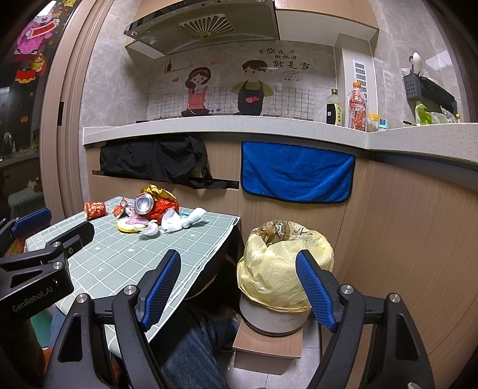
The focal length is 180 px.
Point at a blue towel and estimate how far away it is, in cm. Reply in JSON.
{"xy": [291, 173], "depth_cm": 54.0}
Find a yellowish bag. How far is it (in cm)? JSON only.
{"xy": [268, 279], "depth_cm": 37.8}
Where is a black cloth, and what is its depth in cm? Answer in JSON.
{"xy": [166, 158], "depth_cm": 64.4}
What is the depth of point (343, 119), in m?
0.744
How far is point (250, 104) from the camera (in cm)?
103.8
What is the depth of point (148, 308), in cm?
6.6
